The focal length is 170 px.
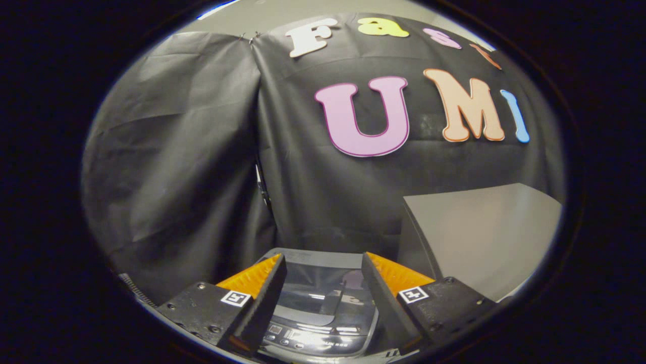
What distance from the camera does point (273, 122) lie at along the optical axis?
55.0 cm

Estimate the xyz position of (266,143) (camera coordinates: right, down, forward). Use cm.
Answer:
(-21.9, -19.2, 56.4)

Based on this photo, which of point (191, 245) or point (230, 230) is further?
point (230, 230)

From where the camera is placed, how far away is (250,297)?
6.6 centimetres

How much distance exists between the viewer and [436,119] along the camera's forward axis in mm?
386

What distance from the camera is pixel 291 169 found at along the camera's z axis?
57.1cm

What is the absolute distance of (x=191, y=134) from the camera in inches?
13.09

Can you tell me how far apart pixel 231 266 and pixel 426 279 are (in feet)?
1.86

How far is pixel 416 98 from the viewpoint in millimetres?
392

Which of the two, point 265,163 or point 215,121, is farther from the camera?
point 265,163

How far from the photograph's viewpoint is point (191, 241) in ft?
1.10

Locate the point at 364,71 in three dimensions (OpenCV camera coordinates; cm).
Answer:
(13.3, -46.2, 42.0)

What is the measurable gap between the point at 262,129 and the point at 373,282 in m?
0.63

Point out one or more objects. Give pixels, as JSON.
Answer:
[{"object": "washing machine", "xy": [319, 308]}, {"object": "grey table", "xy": [484, 237]}, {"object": "control panel", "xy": [315, 338]}]

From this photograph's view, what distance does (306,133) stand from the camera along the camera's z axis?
0.54m

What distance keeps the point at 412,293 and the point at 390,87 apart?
0.58 metres
